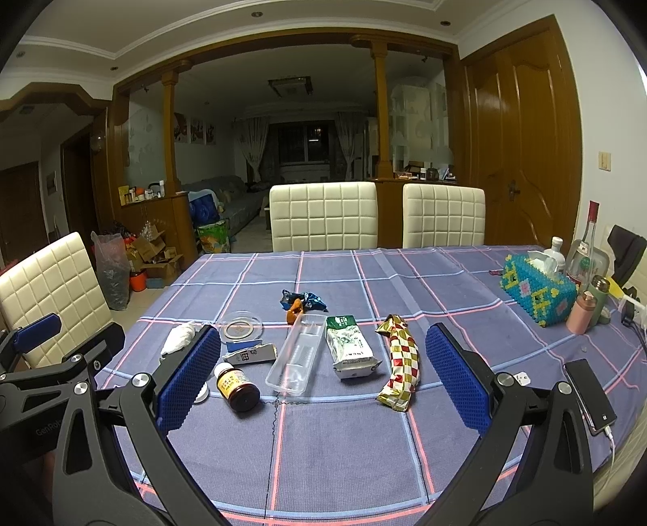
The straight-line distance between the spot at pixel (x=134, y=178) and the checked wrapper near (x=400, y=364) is 3.1 meters.
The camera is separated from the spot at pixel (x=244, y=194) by 5.3 meters.
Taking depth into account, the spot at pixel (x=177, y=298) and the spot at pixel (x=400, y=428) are 0.5 meters apart.
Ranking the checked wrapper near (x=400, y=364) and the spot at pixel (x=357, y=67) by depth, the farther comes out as the spot at pixel (x=357, y=67).
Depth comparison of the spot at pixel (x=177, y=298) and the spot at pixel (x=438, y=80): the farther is the spot at pixel (x=438, y=80).
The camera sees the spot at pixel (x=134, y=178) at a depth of 2.1 meters.
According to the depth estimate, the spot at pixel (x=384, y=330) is 0.4 meters from the camera.
